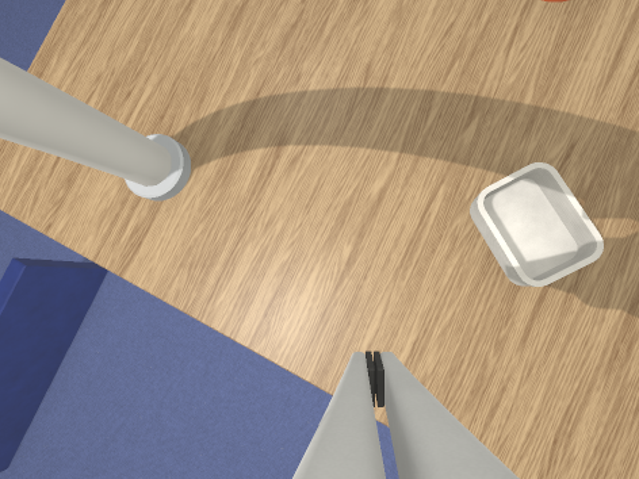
- How far back from the lens is the tray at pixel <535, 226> in meters?
- 0.391m or so.
- In the gripper's frame of reference, is the tray up or down from the jaws' axis, and how much in meters?
- Nudge it 0.048m up.
- Relative to the claw's center line in the wrist camera, how far up or down is pixel <551, 76> in meters?
- Should be 0.230m up.
- The gripper tips — how far from pixel <474, 414> in meters?
- 0.312m.
- Determine whether pixel <429, 363> is within 0.1m of the end-effector fingertips. (yes/no)
- no
- Report the distance pixel <551, 76> lies ahead of the fingertips along the gripper's heading. [meters]
- Pixel <551, 76>: 0.290m.
